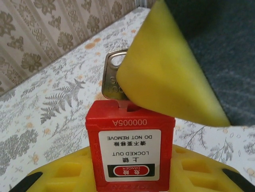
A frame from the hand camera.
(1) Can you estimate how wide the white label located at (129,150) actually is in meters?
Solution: 0.026
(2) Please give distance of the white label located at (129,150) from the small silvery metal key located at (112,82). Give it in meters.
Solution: 0.031
